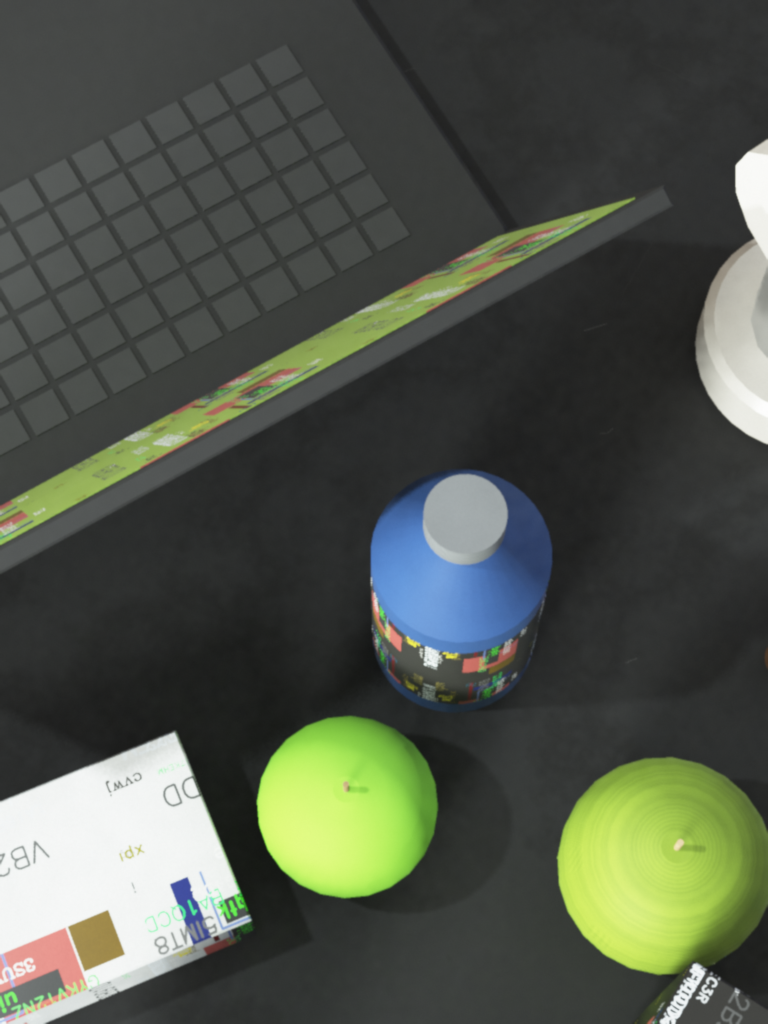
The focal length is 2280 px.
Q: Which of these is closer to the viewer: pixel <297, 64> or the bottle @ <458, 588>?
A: the bottle @ <458, 588>
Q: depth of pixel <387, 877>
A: 88.9 cm
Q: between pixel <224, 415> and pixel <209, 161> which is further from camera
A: pixel <209, 161>
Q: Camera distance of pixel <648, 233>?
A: 102.4 cm
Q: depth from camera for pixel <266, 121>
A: 102.8 cm
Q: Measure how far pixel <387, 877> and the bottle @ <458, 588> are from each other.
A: 13.0 cm
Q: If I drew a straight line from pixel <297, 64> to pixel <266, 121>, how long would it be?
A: 3.2 cm
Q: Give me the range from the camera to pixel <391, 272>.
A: 100.5 cm
